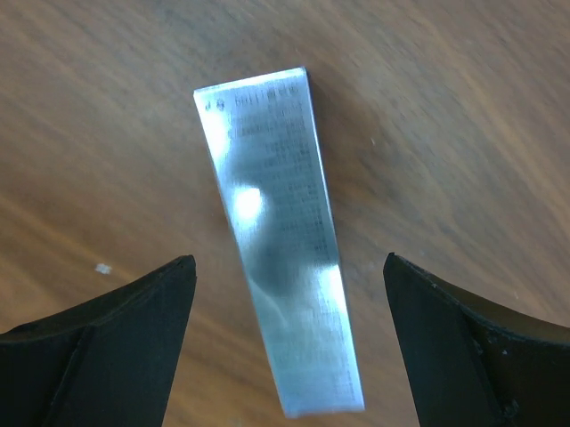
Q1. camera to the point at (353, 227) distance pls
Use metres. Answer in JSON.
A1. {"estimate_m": 0.186}

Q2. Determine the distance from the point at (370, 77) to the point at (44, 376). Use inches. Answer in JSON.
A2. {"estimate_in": 6.1}

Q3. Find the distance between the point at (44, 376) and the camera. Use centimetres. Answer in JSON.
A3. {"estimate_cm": 6.0}

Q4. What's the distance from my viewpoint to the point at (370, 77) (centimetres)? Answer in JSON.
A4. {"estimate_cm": 15.9}

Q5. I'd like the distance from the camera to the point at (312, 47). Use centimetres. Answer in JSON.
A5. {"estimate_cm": 15.5}

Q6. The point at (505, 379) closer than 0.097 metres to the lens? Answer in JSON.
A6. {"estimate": true}

